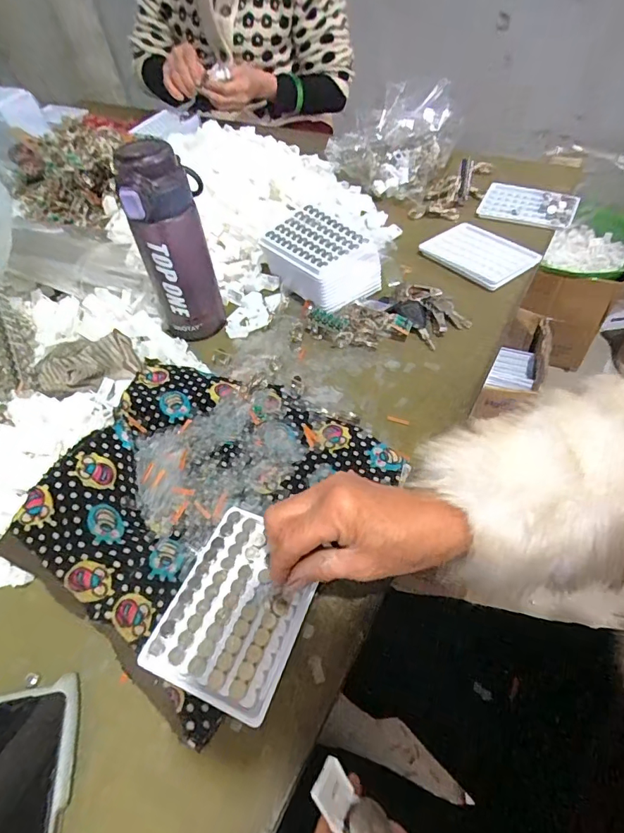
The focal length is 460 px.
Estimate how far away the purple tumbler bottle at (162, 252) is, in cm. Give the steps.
Opposite edges: (136, 138), (206, 339)
Physical size ~ 23.3 cm
Size in pixels = sqrt((206 - 136)**2 + (339 - 138)**2) = 213 px
Distance = focal length * physical size / size in pixels = 460 * 23.3 / 213 = 50.3 cm
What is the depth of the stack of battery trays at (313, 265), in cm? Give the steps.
Opposite edges: (273, 228), (373, 294)
Physical size ~ 15.1 cm
Size in pixels = sqrt((373 - 273)**2 + (294 - 228)**2) = 120 px
Distance = focal length * physical size / size in pixels = 460 * 15.1 / 120 = 57.9 cm
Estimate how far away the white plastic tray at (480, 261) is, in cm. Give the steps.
Opposite edges: (419, 245), (541, 259)
Physical size ~ 16.3 cm
Size in pixels = sqrt((541 - 419)**2 + (259 - 245)**2) = 123 px
Distance = focal length * physical size / size in pixels = 460 * 16.3 / 123 = 61.0 cm
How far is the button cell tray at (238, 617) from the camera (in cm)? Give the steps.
Opposite edges: (263, 518), (172, 685)
Physical size ~ 14.0 cm
Size in pixels = sqrt((263 - 172)**2 + (685 - 518)**2) = 190 px
Distance = focal length * physical size / size in pixels = 460 * 14.0 / 190 = 33.9 cm
